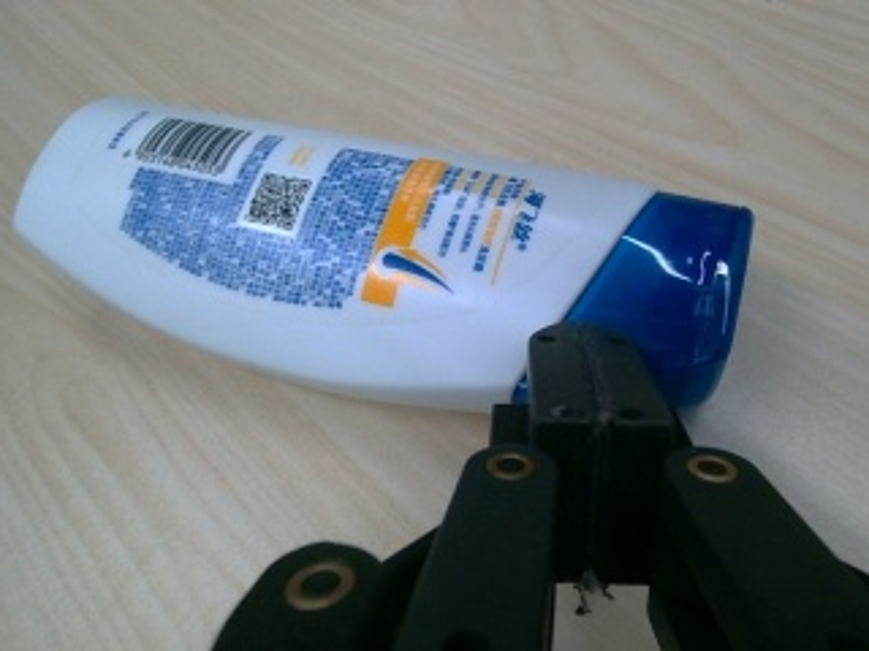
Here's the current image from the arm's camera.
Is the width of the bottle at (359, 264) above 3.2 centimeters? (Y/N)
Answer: Y.
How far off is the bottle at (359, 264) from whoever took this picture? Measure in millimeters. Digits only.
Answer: 120
